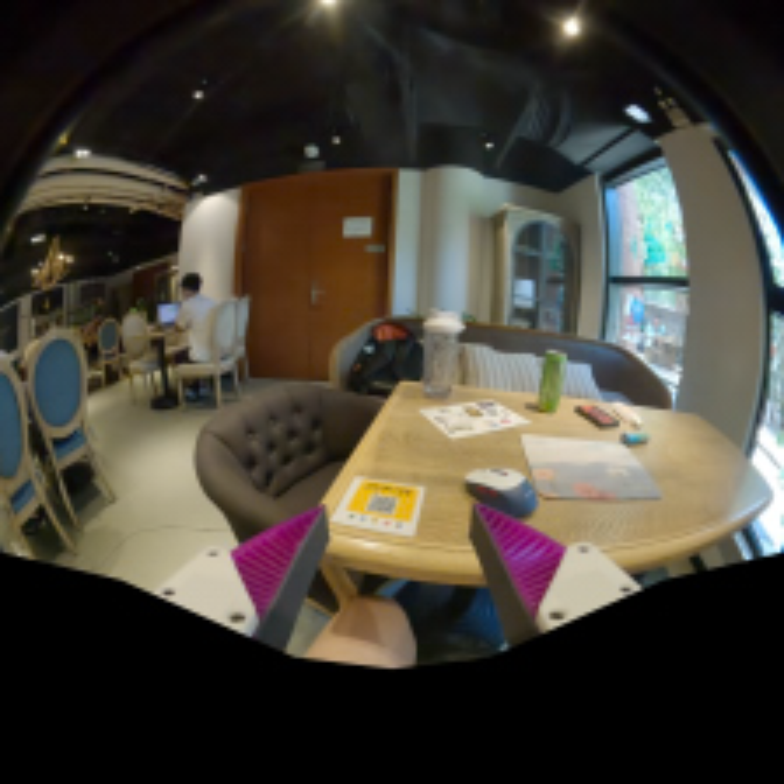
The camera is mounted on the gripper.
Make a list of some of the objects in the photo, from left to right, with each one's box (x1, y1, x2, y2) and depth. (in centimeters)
brown leather armchair: [196, 382, 385, 612]; 76.3 cm
brown wooden door: [242, 172, 392, 382]; 327.0 cm
yellow QR code card: [332, 476, 424, 536]; 37.7 cm
black backpack: [346, 322, 424, 396]; 162.5 cm
white printed paper: [420, 399, 528, 438]; 66.1 cm
clear plastic bottle: [424, 312, 466, 399]; 71.0 cm
striped pillow: [462, 343, 602, 399]; 148.6 cm
computer mouse: [466, 469, 539, 518]; 35.2 cm
green bottle: [539, 350, 567, 413]; 67.7 cm

